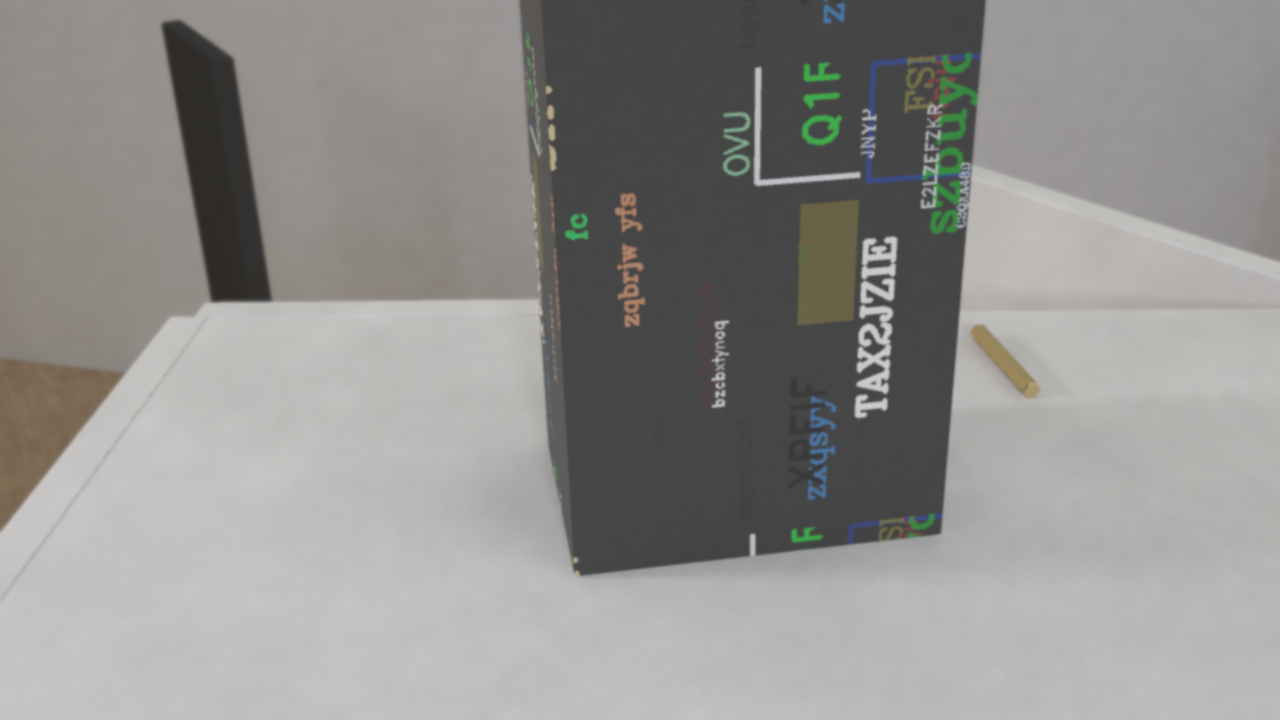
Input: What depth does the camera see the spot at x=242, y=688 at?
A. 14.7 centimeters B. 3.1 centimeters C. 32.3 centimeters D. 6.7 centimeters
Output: C
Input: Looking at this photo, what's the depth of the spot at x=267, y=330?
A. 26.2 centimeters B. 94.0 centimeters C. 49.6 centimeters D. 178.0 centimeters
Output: C
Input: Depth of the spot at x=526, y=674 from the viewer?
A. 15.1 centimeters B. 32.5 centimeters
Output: B
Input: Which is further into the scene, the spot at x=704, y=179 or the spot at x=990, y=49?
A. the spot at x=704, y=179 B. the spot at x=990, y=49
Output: B
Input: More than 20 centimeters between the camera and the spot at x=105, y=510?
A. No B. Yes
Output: B
